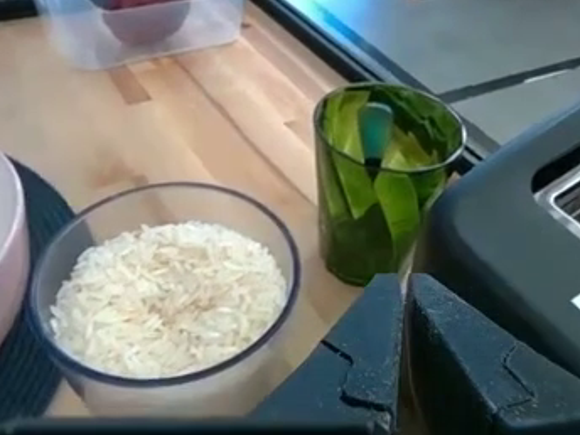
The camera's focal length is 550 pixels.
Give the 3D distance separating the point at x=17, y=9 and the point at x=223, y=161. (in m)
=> 0.332 m
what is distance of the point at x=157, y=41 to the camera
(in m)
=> 0.564 m
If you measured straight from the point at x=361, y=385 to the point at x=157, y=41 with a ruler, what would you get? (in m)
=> 0.554 m
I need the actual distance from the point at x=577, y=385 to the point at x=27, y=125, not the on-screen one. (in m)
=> 0.507 m
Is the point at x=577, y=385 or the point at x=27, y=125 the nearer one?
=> the point at x=577, y=385
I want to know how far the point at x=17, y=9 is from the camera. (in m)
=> 0.623 m
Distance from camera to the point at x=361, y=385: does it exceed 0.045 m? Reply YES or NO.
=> YES
